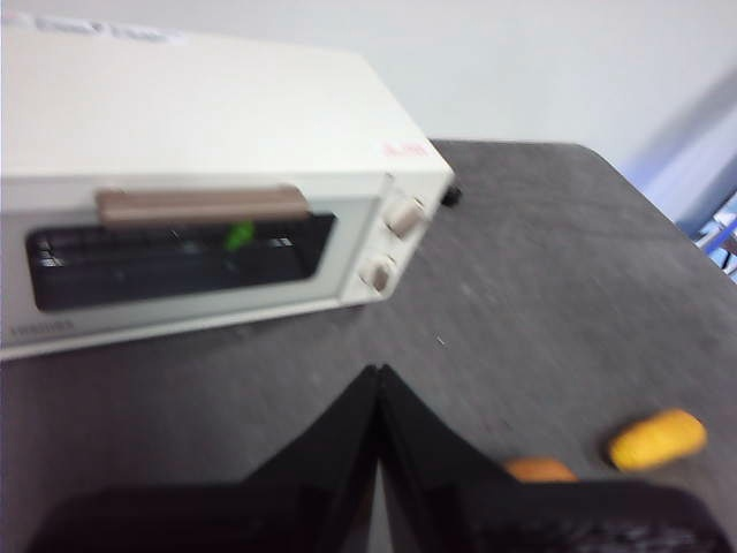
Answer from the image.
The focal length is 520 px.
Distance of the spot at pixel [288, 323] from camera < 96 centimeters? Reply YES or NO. YES.
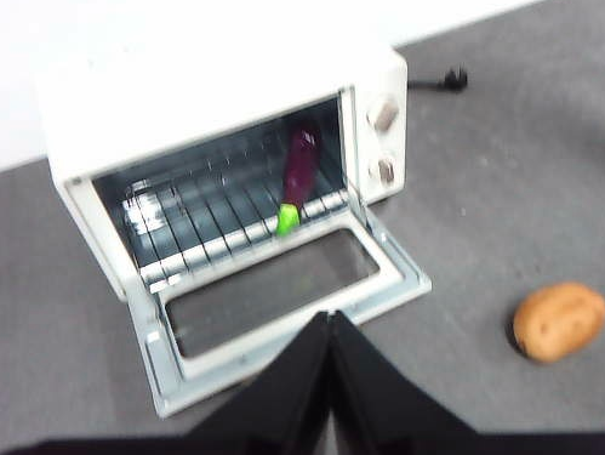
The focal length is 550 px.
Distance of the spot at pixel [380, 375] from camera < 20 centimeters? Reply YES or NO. YES.
